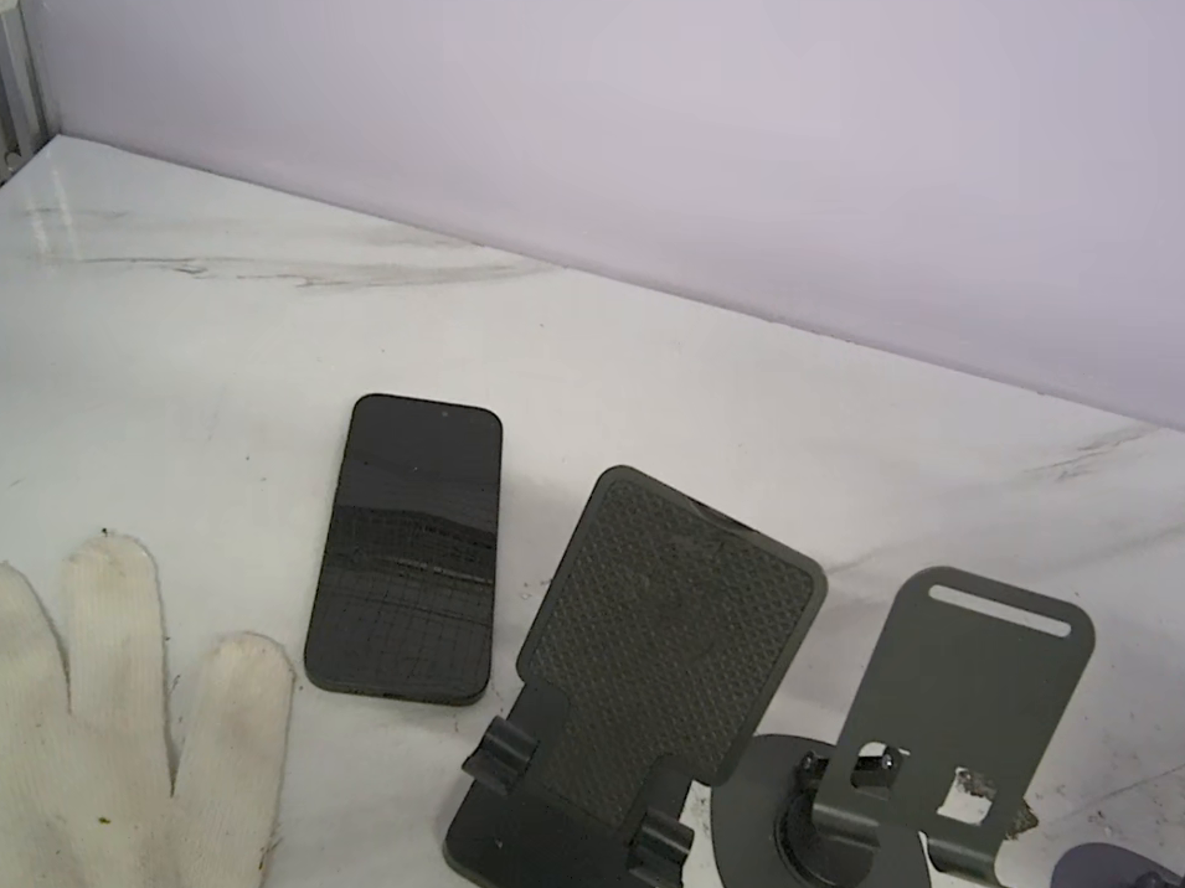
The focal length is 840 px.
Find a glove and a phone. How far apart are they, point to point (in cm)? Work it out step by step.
Glove: pixel (5, 843), depth ≈ 25.8 cm
Phone: pixel (411, 538), depth ≈ 36.4 cm
Offset across the image ≈ 14.3 cm
Depth offset = 36.4 − 25.8 = 10.6 cm
Straight-line distance = √(offset across the image² + depth offset²) = √(14.3² + 10.6²) = 17.8 cm
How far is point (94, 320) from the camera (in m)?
0.414
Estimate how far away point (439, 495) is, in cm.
38.1
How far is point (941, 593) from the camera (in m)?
0.244
